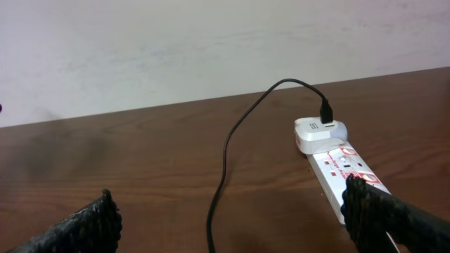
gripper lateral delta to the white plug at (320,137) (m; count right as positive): +0.136
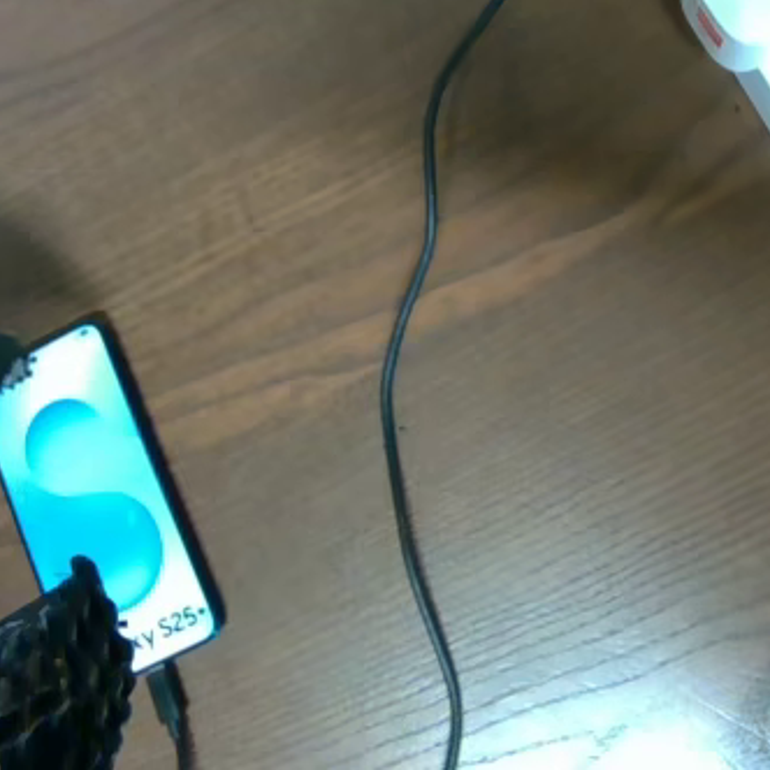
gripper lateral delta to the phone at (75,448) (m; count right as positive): -0.184
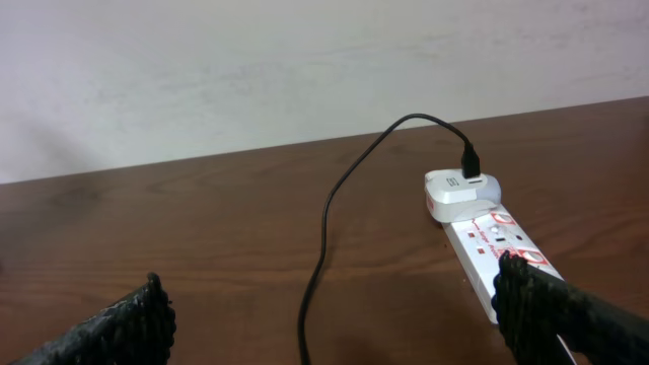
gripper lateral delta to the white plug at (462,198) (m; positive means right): +0.137
